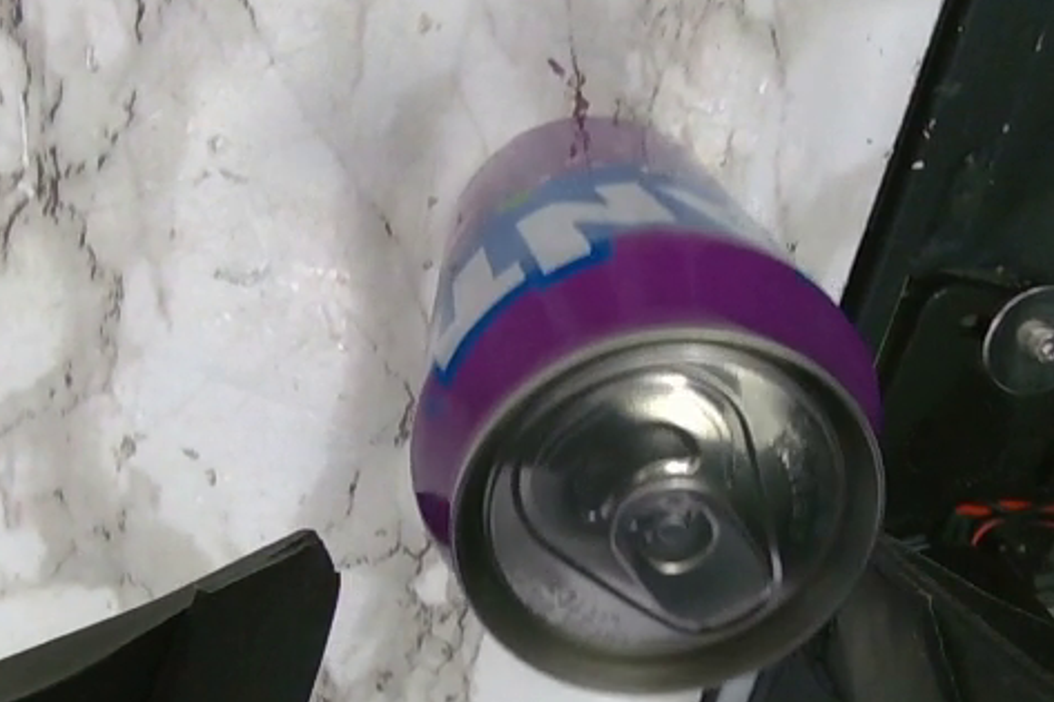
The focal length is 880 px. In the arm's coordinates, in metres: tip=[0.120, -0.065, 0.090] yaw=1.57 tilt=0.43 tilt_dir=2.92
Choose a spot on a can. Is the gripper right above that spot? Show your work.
Can: pixel (645, 453)
Going straight down, the gripper lands at: (583, 550)
Gap right in the picture ≈ 0.006 m
Gap up in the picture ≈ 0.036 m
Picture right, in the arm's axes = (cos(yaw), sin(yaw)) = (cos(1.57), sin(1.57)) = (0.001, 1.000)
Picture up, in the arm's axes = (-sin(yaw), cos(yaw)) = (-1.000, 0.001)
Move = gap right * picture right + gap up * picture up = 0.006 * (0.001, 1.000) + 0.036 * (-1.000, 0.001) = (-0.036, 0.006) m
Goal = tip + move = (0.120, -0.065) + (-0.036, 0.006) = (0.084, -0.059) m
Distance to move = sqrt((-0.036)^2 + 0.006^2) = 0.036 m
Lined up (within 0.02 m)? 0.036 >= 0.02, so no
